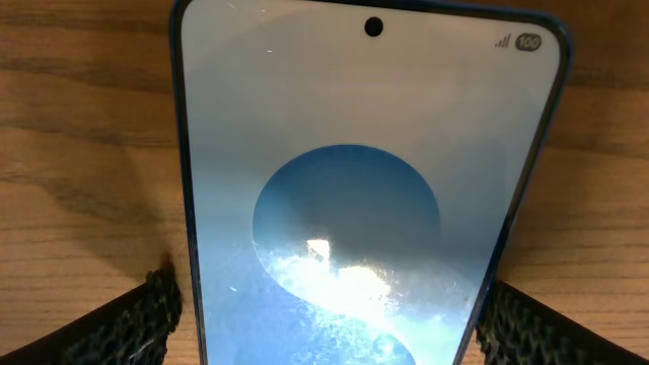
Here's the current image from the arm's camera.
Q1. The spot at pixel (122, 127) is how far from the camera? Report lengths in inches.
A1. 2.9 inches

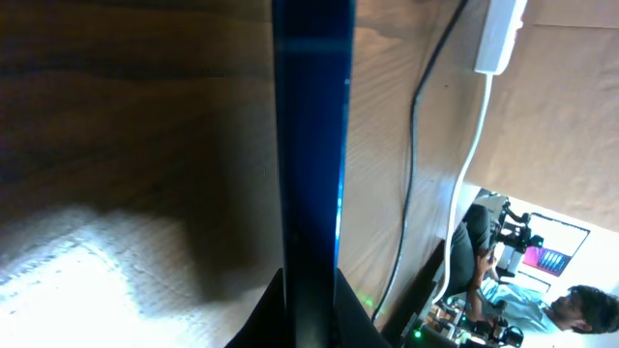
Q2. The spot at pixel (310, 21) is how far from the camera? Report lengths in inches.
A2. 1.7 inches

